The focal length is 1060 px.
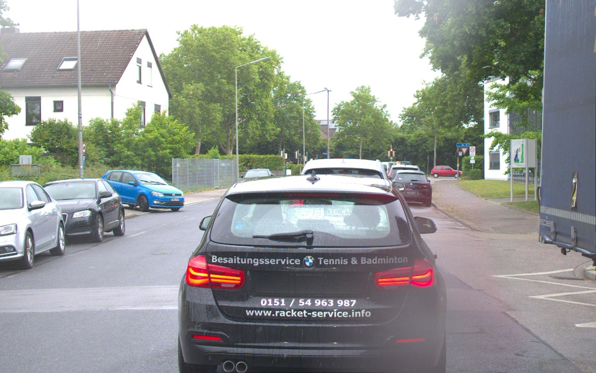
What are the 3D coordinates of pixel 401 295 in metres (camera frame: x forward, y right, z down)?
(6.34, 0.63, 0.67)

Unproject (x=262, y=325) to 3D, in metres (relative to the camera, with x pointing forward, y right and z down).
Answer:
(6.28, -0.20, 0.84)

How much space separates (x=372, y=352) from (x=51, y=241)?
12418mm

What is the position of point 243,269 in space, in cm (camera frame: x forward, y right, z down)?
(628, -31, 51)

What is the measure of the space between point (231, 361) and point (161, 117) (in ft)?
181

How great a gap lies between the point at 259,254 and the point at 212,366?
710 millimetres

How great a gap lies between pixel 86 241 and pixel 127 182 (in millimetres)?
16917

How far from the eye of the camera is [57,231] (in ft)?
60.0

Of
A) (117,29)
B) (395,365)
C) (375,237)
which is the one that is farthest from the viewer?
(117,29)

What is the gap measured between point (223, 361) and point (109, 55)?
61032 millimetres

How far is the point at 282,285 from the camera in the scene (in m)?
6.34

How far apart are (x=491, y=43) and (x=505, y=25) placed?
0.67 metres

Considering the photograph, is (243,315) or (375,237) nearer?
(243,315)

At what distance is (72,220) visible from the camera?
2001cm

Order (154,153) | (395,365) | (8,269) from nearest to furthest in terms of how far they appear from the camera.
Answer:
(395,365), (8,269), (154,153)

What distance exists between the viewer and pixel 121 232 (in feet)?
86.7

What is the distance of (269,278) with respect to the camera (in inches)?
246

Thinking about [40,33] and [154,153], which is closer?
[154,153]

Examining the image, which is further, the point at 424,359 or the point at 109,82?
the point at 109,82

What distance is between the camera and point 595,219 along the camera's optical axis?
6.54 m

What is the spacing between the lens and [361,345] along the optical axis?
6.25m

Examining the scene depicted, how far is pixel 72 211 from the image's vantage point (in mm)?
22213

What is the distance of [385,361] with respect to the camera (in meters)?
6.21
